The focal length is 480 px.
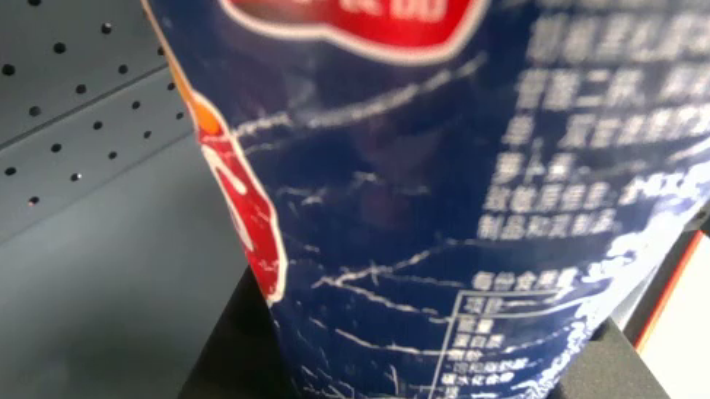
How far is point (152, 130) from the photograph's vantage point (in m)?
0.311

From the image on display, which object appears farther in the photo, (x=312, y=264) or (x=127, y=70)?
(x=127, y=70)

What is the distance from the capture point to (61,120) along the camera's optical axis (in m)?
0.260

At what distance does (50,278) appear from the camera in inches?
10.88

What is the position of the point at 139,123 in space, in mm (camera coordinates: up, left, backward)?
(47, 134, -300)

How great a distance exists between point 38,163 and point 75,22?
8.0 cm

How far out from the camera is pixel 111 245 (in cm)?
29.4

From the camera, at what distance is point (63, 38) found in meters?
0.239

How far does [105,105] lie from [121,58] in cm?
2.9

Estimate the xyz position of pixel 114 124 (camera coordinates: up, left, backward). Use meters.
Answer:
(0.044, 0.143, -0.287)

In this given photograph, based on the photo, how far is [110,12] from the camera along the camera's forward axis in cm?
25.0

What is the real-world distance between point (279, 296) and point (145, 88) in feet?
0.882

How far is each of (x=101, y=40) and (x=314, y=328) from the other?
252 mm

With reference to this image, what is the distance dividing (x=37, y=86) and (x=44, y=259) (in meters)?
0.101

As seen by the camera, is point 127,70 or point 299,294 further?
point 127,70

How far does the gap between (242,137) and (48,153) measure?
0.888ft

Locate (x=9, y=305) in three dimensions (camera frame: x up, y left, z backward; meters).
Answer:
(-0.060, 0.194, -0.266)

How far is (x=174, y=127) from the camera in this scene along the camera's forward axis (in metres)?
0.324

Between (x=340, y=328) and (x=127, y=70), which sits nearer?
(x=340, y=328)

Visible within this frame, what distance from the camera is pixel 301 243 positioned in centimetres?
5.1

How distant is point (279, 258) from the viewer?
0.180 ft
